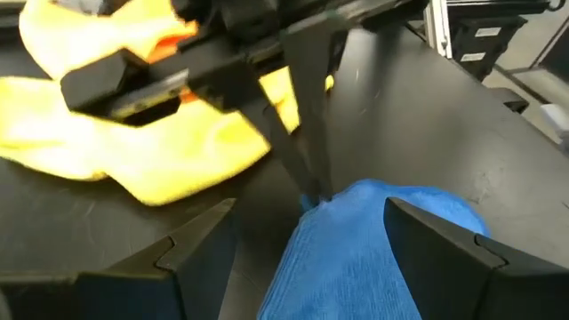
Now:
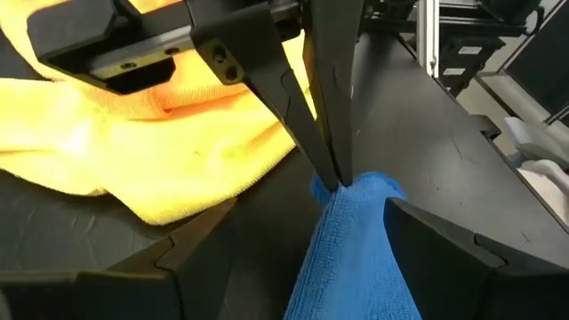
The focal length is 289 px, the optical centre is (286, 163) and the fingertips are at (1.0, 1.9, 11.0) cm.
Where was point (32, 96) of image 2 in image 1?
[41, 95]
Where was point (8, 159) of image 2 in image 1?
[18, 151]
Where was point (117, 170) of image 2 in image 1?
[118, 155]
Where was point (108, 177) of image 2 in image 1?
[110, 162]
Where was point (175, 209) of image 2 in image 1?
[174, 191]
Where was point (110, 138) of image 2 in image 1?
[114, 127]
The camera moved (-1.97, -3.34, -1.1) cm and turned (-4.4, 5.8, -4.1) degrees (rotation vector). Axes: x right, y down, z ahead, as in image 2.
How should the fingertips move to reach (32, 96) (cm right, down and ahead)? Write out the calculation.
Match in image 1: (41, 95)
Lens distortion: small
Without the rotation = (41, 95) rotated by (4.4, -5.8, 4.1) degrees = (-14, 42)
Parallax in y = 42 - 96 = -54 px
Pixels from centre = 42 - 163 = -121 px
Depth = (focal length * move down - pixels from centre * move ahead) / parallax = (289 * (-3.34) - (-121) * (-1.1)) / (-54) = (-965.26 - 133.1) / (-54) = -1098.36 / (-54) = 20.3 cm
Right of the camera ~ -18.1 cm
Down from the camera ~ -4.8 cm
Offset = (right, down, depth) - fingertips = (-18.1, -4.8, 20.3) - (1.0, 1.9, 11.0) = (-19.1, -6.7, 9.3) cm
Would closing now pinch that exact spot? no
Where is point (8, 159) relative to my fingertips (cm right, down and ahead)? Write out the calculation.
Match in image 1: (18, 151)
Lens distortion: small
Without the rotation = (18, 151) rotated by (4.4, -5.8, 4.1) degrees = (-43, 103)
Parallax in y = 103 - 159 = -56 px
Pixels from centre = 103 - 163 = -60 px
Depth = (focal length * move down - pixels from centre * move ahead) / parallax = (289 * (-3.34) - (-60) * (-1.1)) / (-56) = (-965.26 - 66) / (-56) = -1031.26 / (-56) = 18.4 cm
Right of the camera ~ -18.0 cm
Down from the camera ~ -0.2 cm
Offset = (right, down, depth) - fingertips = (-18.0, -0.2, 18.4) - (1.0, 1.9, 11.0) = (-19.0, -2.1, 7.4) cm
Would closing now pinch that exact spot? no
